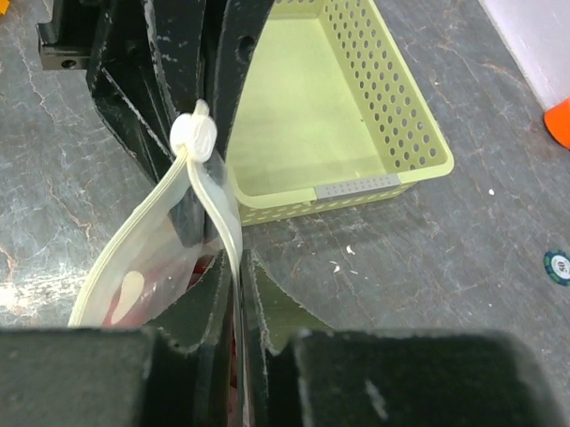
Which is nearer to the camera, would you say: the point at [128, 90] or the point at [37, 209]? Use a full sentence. Looking at the point at [128, 90] and the point at [37, 209], the camera sits closer to the point at [128, 90].
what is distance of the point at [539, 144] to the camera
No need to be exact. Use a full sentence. The point at [539, 144] has a depth from the camera of 550 mm.
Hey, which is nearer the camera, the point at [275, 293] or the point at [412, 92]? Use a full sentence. From the camera's viewpoint, the closer of the point at [275, 293] and the point at [412, 92] is the point at [275, 293].
